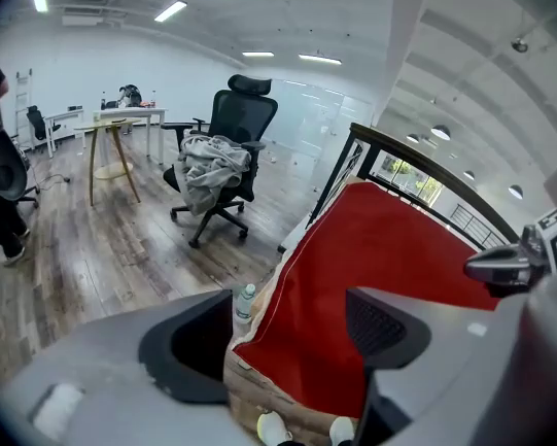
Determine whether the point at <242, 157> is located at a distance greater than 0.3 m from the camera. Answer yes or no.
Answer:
yes
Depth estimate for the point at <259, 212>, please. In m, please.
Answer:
1.609 m
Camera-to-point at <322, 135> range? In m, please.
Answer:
4.612 m
